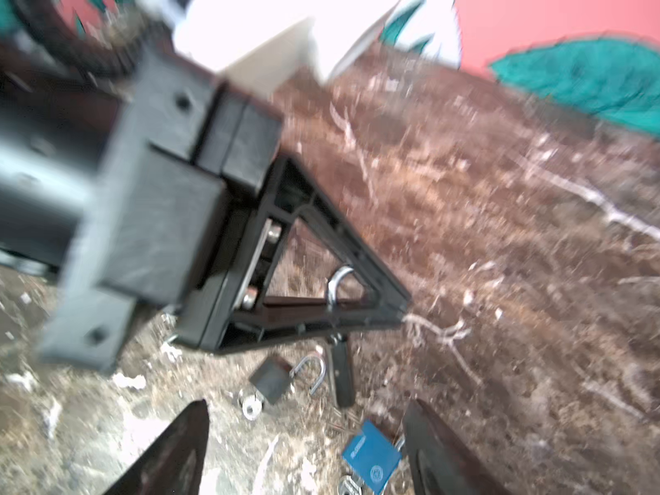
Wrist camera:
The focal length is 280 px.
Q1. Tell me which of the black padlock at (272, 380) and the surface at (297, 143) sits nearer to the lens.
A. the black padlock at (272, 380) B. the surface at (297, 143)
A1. A

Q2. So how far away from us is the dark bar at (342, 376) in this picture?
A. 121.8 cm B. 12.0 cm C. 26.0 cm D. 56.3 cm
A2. B

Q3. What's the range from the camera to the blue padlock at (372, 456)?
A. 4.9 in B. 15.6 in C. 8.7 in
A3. C

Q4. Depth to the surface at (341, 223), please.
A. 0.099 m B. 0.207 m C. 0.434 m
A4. A

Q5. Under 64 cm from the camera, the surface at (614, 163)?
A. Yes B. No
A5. A

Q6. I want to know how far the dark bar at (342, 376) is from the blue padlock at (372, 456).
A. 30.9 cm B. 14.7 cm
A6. B

